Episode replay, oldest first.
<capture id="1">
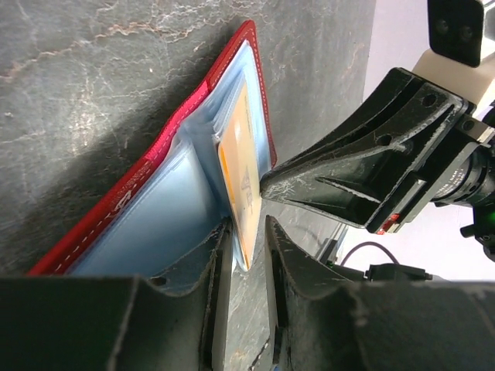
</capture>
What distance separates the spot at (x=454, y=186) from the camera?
21.7 cm

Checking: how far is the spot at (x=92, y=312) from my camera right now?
3.2 cm

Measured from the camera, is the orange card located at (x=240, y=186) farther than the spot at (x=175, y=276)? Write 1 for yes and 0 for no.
1

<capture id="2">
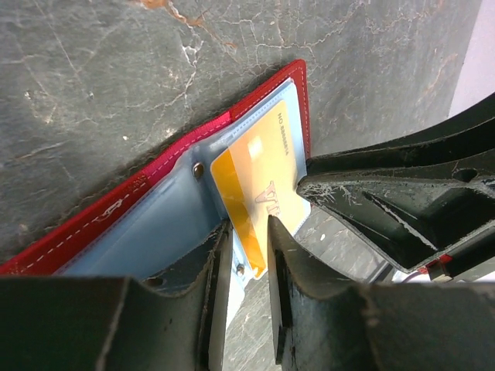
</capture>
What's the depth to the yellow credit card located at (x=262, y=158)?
14.4 cm

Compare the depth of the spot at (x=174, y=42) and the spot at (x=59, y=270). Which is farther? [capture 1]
The spot at (x=174, y=42)

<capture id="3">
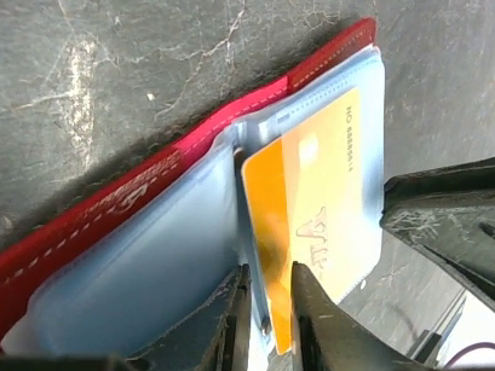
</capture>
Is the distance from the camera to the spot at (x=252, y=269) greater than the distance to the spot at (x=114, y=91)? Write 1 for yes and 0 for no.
1

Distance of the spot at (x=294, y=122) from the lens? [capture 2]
15.6 cm

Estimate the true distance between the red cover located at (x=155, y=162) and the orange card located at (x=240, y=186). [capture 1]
4.8 cm

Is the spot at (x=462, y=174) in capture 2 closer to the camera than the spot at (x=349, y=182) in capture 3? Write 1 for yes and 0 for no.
1

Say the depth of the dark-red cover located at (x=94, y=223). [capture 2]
9.6 cm

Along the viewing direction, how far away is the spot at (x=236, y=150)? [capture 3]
12.7 cm

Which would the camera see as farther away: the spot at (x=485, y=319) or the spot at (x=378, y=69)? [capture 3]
The spot at (x=485, y=319)

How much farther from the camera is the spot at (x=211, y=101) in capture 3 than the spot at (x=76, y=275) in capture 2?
3.1 cm

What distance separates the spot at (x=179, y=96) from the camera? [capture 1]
12.6 cm

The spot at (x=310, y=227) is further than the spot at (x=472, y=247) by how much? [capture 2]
7.7 cm

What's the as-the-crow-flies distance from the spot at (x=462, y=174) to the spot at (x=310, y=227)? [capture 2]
11.5 cm

